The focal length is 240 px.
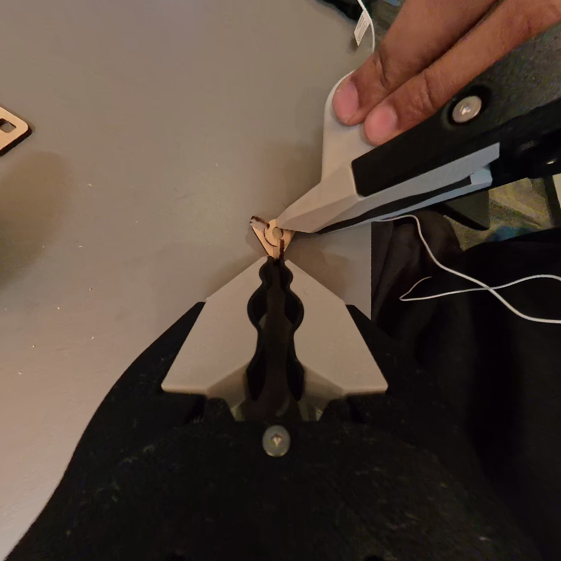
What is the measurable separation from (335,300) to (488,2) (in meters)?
0.098

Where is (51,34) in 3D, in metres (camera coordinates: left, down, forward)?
(0.135, -0.146, 0.139)

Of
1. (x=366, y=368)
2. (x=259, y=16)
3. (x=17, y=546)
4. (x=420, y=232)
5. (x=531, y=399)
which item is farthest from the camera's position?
(x=420, y=232)

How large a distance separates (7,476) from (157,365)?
92 mm

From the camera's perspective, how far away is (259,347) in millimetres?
76

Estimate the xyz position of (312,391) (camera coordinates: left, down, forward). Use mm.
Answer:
(-10, 33, 71)

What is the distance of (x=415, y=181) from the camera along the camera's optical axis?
8.1cm

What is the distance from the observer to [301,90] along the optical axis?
0.664ft

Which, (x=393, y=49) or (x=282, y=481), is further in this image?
(x=393, y=49)

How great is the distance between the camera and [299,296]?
99mm

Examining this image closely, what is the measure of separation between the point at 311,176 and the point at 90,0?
0.182 m

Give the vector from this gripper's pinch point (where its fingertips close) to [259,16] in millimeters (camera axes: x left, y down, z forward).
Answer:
(18, -215, 52)

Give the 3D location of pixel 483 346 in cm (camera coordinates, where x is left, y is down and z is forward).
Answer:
(-16.0, 5.2, 18.6)

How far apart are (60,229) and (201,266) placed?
0.069 metres

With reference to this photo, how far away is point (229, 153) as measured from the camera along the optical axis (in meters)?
0.164

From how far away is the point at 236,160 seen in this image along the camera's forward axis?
16.4 cm

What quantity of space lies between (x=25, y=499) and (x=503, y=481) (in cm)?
24.7

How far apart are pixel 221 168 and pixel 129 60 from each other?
3.52 inches

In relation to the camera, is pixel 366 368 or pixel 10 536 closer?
pixel 366 368

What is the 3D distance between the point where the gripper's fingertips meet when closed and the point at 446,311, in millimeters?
172

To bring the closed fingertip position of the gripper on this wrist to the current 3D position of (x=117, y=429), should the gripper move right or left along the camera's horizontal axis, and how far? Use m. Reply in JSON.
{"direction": "left", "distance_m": 0.038}

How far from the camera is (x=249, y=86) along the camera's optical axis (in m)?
0.183

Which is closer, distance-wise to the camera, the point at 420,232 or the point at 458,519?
the point at 458,519

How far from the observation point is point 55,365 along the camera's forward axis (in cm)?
10.7

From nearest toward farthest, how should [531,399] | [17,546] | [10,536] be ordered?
[17,546]
[10,536]
[531,399]

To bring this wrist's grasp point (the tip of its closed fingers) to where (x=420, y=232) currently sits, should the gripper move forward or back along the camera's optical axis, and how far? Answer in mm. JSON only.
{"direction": "forward", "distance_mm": 148}

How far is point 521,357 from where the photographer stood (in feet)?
0.544
